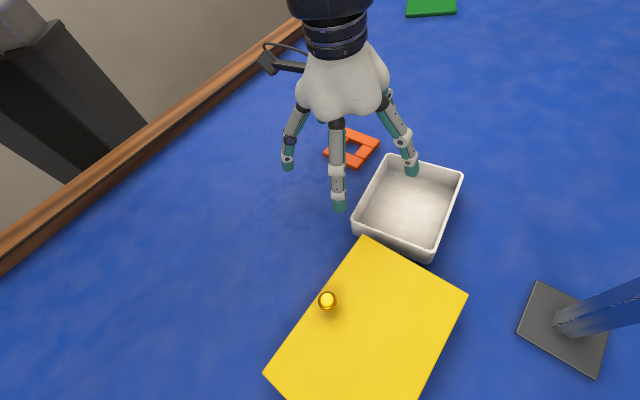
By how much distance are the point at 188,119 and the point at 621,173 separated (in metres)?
0.73

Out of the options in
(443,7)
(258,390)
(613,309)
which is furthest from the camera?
(443,7)

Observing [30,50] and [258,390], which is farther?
[30,50]

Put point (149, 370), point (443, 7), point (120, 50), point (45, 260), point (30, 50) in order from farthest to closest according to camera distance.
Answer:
point (120, 50) > point (443, 7) > point (30, 50) > point (45, 260) > point (149, 370)

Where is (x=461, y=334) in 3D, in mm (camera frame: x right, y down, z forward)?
(154, 146, 299)

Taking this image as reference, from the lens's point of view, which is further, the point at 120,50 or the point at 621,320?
the point at 120,50

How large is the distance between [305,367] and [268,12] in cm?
249.3

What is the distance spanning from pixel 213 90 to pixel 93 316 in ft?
1.54

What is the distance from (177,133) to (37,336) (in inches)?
15.54

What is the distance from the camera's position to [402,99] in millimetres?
528

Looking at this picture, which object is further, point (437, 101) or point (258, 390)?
point (437, 101)

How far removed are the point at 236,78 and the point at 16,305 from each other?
21.93 inches

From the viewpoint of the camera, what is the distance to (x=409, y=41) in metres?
0.64

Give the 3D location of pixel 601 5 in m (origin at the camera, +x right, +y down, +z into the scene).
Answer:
(0.602, -0.416, 0.588)

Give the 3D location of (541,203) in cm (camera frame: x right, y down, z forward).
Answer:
(29.5, 0.5, 36.6)

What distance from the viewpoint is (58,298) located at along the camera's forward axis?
411 millimetres

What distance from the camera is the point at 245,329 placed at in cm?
34.0

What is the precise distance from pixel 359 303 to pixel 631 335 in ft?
0.89

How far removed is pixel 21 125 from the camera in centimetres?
65.7

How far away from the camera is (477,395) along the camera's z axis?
0.27m

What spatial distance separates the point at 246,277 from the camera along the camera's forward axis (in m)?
0.38

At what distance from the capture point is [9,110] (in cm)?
62.4

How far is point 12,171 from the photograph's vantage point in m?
1.39
